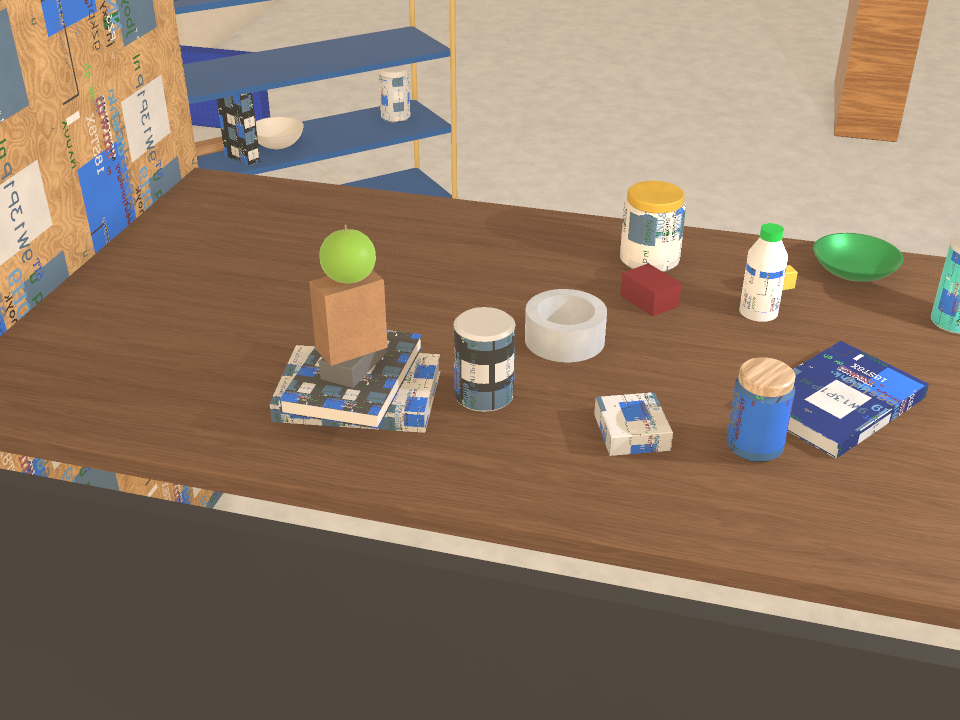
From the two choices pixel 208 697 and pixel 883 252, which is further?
pixel 883 252

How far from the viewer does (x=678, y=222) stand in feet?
5.285

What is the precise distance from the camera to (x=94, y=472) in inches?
70.31

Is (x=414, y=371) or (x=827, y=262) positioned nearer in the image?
(x=414, y=371)

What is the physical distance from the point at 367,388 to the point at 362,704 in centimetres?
37.6

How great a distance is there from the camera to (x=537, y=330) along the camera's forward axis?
57.00 inches

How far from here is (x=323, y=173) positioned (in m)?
3.567

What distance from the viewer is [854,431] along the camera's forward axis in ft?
4.259

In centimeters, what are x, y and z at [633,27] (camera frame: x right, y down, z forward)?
(66.4, -143.9, 482.2)

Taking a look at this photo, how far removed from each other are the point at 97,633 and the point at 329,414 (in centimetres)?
34.3

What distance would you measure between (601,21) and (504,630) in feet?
14.077

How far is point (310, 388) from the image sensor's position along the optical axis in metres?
1.323

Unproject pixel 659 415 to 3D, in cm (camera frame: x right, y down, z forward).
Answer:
(21.1, 6.5, 131.3)

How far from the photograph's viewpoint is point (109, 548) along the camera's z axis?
3.545 feet

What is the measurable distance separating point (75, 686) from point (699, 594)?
117.9cm

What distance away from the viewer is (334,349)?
1303 millimetres

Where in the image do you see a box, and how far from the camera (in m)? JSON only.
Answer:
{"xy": [633, 424], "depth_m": 1.298}

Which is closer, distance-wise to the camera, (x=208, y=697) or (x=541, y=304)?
(x=208, y=697)

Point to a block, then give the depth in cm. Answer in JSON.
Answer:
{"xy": [650, 289], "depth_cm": 153.6}
